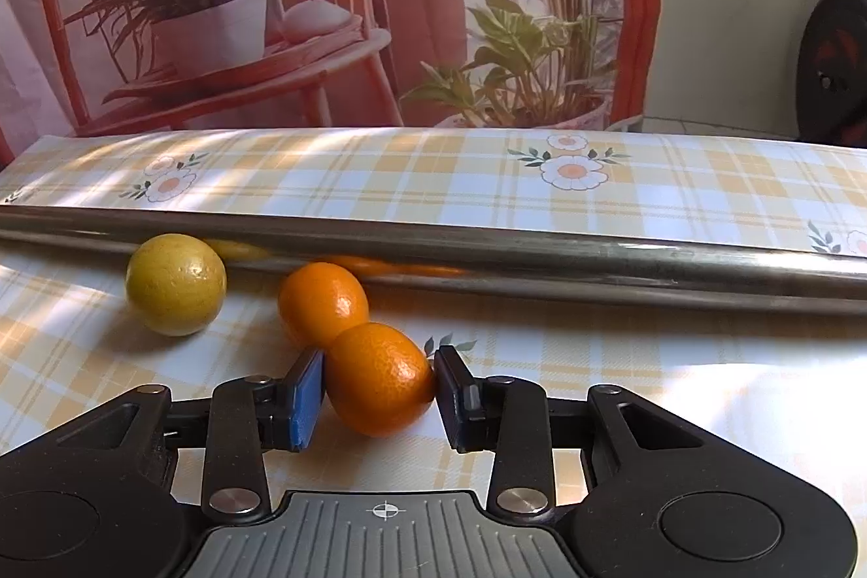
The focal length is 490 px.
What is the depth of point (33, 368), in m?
0.214
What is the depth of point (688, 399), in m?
0.150
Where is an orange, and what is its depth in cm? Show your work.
Location: (378, 378)
Edges: (351, 328), (403, 428)
Span in the image = √((403 − 351)² + (428 − 328)²) = 113 px
Actual span ≈ 3.3 cm
Distance = focal length × actual span ÷ span in the image = 490 × 3.3 ÷ 113 = 14.3 cm
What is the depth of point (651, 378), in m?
0.161
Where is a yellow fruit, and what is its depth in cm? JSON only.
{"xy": [174, 277], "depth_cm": 19.6}
